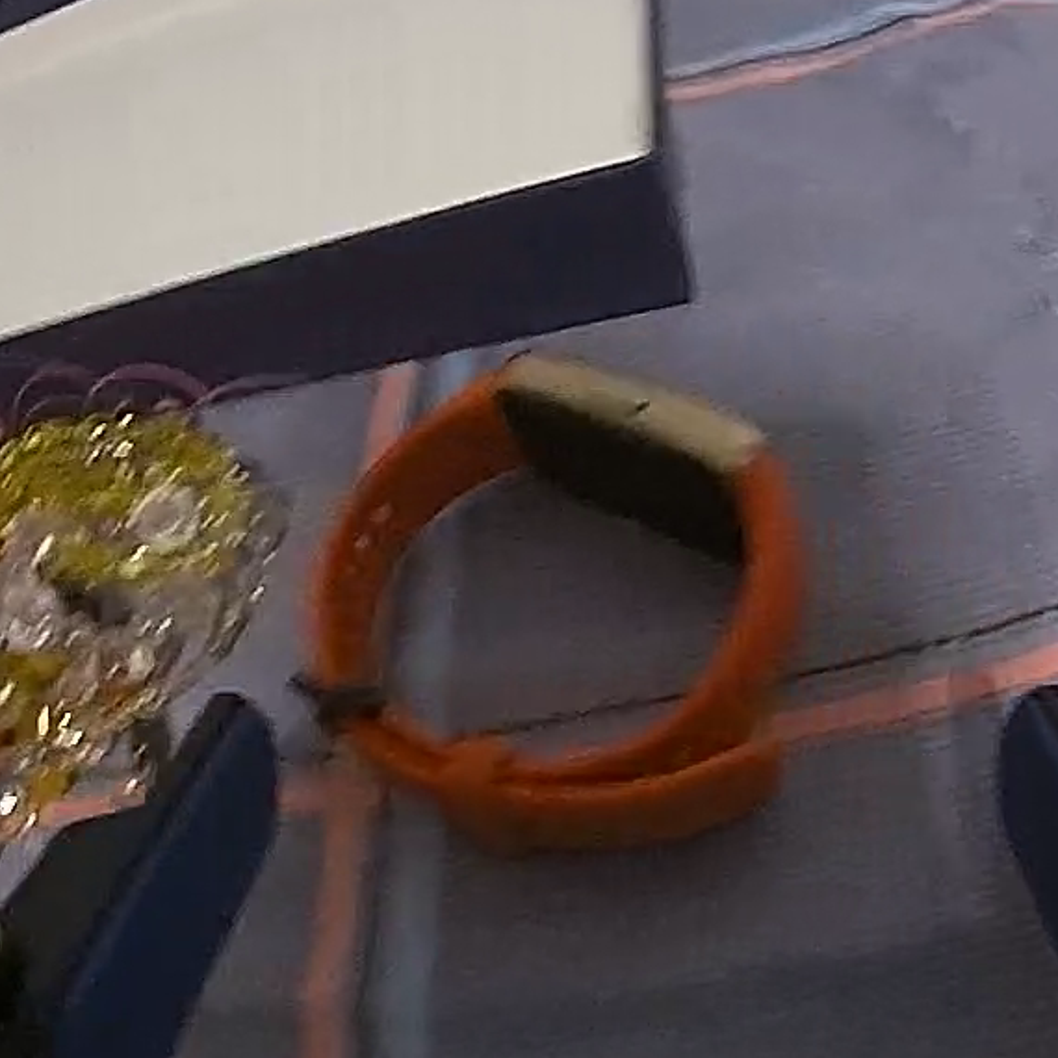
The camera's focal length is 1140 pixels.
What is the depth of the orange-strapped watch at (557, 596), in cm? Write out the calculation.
Actual size: about 6.5 cm
Endpoints: (523, 851), (589, 369)
Apparent size = sqrt((589 - 523)^2 + (851 - 369)^2) = 486 px
Distance = focal length * actual size / apparent size = 1140 * 6.5 / 486 = 15.2 cm
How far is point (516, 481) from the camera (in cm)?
17.7
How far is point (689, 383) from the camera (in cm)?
18.2
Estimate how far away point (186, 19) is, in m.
0.331
